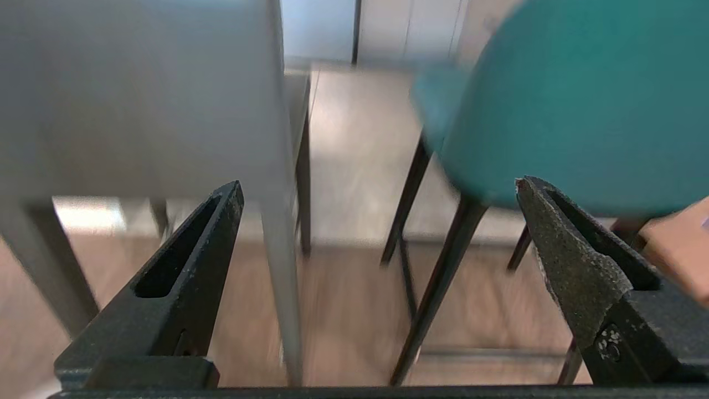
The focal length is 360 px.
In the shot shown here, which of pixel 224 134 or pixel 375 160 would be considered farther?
pixel 375 160

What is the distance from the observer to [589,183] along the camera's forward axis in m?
0.436

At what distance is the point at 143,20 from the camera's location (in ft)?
1.032

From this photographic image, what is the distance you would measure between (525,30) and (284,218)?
345mm

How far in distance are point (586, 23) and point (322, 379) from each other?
81.2 cm

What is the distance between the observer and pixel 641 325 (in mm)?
65

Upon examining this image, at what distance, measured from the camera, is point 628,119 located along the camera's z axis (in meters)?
0.365

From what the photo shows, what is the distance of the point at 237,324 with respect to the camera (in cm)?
90.5

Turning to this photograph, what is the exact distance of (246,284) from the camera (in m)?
1.002

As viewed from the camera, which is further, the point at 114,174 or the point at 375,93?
the point at 375,93

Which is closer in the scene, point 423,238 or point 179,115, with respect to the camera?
point 179,115

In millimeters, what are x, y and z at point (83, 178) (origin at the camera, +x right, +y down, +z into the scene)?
(-316, -26, 409)

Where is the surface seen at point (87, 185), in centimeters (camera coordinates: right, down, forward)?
(-31.6, -1.8, 41.5)

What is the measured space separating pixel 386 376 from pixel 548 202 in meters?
0.843

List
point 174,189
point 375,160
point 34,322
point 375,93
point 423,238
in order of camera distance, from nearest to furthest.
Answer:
point 174,189, point 34,322, point 423,238, point 375,160, point 375,93

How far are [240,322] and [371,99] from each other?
1.516 m

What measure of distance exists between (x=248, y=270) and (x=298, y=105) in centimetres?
60.9

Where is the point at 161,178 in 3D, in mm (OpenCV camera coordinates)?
(-229, -27, 418)

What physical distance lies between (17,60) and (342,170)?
1182mm

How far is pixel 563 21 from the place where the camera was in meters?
0.308

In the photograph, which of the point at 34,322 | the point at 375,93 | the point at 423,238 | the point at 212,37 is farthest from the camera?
the point at 375,93

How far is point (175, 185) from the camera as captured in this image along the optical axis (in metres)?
0.426

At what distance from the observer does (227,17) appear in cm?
31.9
